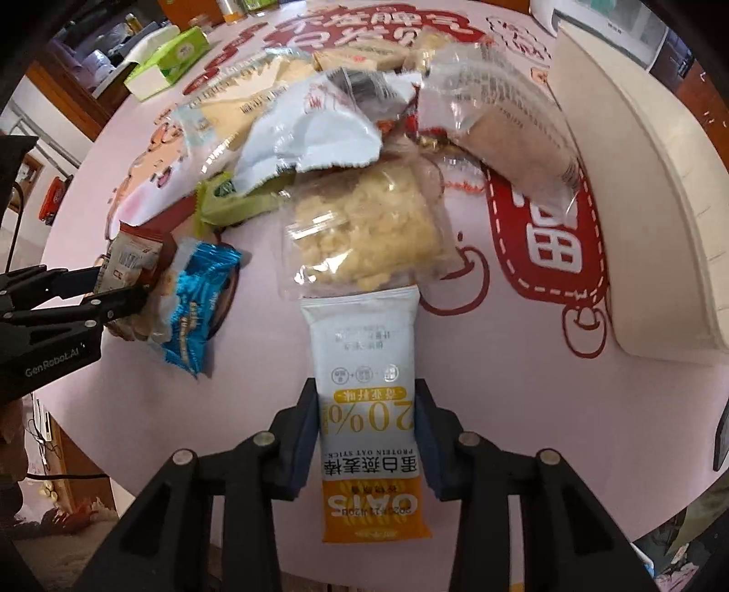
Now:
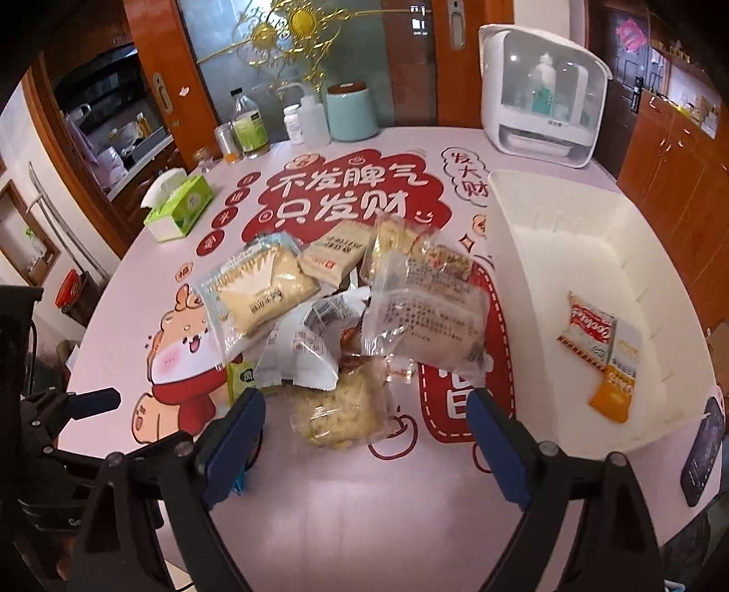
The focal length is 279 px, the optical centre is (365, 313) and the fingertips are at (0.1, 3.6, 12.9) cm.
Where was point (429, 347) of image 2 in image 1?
[519, 140]
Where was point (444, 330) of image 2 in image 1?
[539, 124]
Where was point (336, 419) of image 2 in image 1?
[367, 231]
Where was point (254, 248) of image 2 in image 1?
[255, 57]
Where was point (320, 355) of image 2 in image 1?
[351, 114]
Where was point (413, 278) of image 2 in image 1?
[491, 62]
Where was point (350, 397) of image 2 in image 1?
[393, 197]
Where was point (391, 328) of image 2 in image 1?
[468, 97]
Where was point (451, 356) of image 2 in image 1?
[542, 169]
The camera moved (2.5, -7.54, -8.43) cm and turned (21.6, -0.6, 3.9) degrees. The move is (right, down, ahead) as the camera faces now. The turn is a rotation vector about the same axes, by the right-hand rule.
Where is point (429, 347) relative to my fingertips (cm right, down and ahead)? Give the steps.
Same point in image 1: (519, 140)
Lens distortion: too large to triangulate
Depth ≈ 21.4 cm
Right of the camera ≈ 5.1 cm
Down from the camera ≈ 2.7 cm
From the fingertips = (right, down, depth) - fingertips = (5.1, 2.7, 21.4) - (0.1, 3.6, 12.9) = (5.0, -0.9, 8.5) cm
Between the fingers? no
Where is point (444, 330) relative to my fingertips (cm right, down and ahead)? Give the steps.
Same point in image 1: (539, 124)
Lens distortion: too large to triangulate
Depth ≈ 21.4 cm
Right of the camera ≈ 6.2 cm
Down from the camera ≈ 1.4 cm
From the fingertips = (right, down, depth) - fingertips = (6.2, 1.4, 21.4) - (0.1, 3.6, 12.9) = (6.1, -2.2, 8.5) cm
Between the fingers? no
